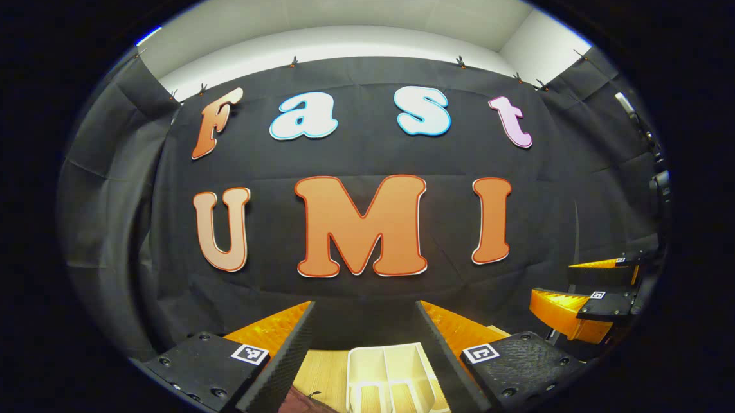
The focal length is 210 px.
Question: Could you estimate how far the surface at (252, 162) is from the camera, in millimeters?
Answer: 558 millimeters

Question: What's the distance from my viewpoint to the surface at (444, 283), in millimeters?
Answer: 565 millimeters

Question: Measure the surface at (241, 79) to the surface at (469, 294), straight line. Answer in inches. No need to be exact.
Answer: 52 inches

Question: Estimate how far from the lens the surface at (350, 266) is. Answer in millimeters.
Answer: 543 millimeters

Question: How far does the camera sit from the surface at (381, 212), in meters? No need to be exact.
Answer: 0.55 meters

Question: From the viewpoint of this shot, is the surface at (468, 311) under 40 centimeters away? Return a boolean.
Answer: false

